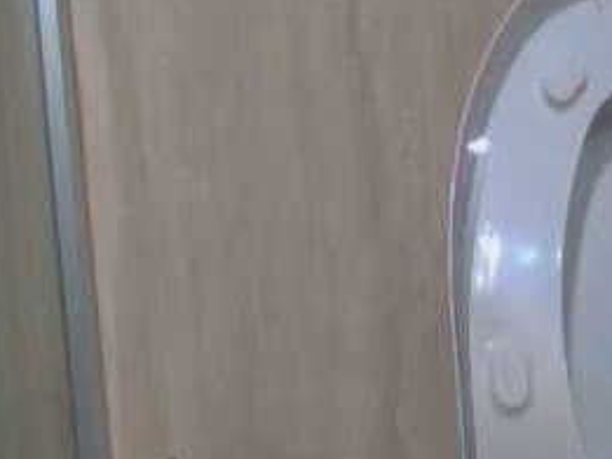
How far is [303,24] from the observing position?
96.4 centimetres

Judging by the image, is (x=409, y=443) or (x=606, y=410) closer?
(x=606, y=410)

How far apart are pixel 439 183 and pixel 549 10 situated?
0.290 metres

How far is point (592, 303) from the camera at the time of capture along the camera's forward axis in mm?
673

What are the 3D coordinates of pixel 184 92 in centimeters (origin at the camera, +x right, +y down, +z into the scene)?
(-15.3, -13.0, 97.4)

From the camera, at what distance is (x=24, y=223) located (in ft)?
2.958

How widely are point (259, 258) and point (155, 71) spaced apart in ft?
0.724

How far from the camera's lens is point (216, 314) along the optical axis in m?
0.979

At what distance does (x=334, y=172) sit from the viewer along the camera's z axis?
96.6cm

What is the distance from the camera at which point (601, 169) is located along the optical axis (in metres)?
0.677

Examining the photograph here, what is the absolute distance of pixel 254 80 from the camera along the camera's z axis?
968mm

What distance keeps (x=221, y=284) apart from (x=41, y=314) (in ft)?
0.714

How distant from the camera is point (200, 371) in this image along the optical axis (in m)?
0.982

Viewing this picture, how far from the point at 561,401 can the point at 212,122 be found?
1.743 ft

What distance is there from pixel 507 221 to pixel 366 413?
392 millimetres

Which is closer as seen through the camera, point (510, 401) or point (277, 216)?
point (510, 401)

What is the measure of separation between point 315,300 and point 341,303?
0.033 metres

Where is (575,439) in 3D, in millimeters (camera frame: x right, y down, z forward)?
(216, 125, 598)

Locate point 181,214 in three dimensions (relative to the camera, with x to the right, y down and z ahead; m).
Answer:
(-0.156, -0.015, 0.977)

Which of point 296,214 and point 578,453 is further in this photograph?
point 296,214

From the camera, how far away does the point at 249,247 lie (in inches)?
38.34
